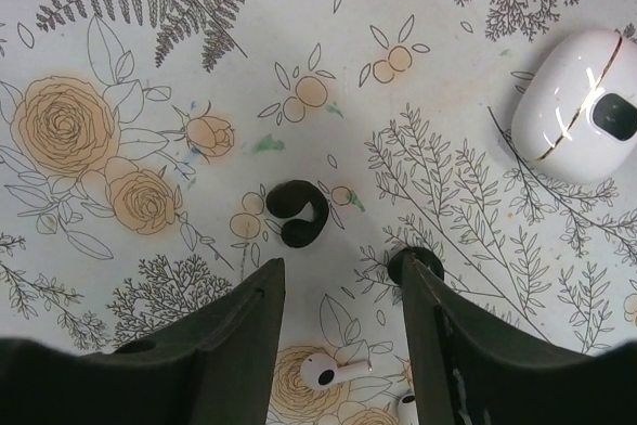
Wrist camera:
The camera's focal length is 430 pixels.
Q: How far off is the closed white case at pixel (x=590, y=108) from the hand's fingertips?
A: 0.103 m
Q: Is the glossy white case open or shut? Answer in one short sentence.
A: The white case is shut.
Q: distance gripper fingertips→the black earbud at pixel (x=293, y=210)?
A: 0.038 m
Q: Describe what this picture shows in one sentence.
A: Two dark gripper fingers reach over a pale surface with a floral pattern, where two small black curved objects, white earbuds and a glossy white case are lying.
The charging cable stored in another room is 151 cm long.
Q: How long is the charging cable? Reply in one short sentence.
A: The charging cable is 151 cm long.
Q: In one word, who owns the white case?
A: Unknown
